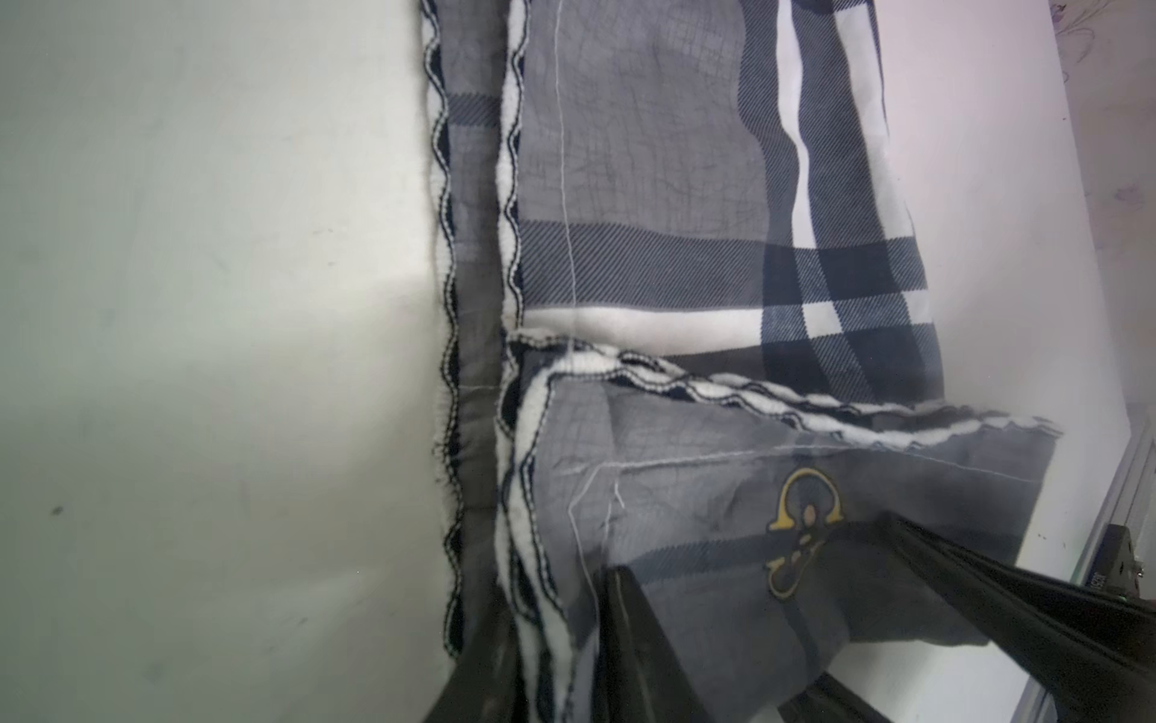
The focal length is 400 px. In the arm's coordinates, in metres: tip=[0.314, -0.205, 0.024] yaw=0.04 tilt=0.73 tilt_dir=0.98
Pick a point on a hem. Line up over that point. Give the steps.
Hem: pixel (530, 581)
Going straight down, the gripper lands at: (573, 585)
Offset right in the picture ≈ -0.019 m
Offset up in the picture ≈ 0.011 m
Picture right, in the arm's axes = (cos(yaw), sin(yaw)) = (cos(0.04), sin(0.04)) = (0.999, 0.040)
Picture up, in the arm's axes = (-sin(yaw), cos(yaw)) = (-0.040, 0.999)
Move = offset right · picture right + offset up · picture up = -0.019 · (0.999, 0.040) + 0.011 · (-0.040, 0.999) = (-0.019, 0.010) m
New position = tip + move = (0.314, -0.205) + (-0.019, 0.010) = (0.295, -0.195) m
Length of the move = √((-0.019)² + 0.010²) = 0.021 m
Lined up before moving (within 0.02 m)? 0.021 ≥ 0.02, so no
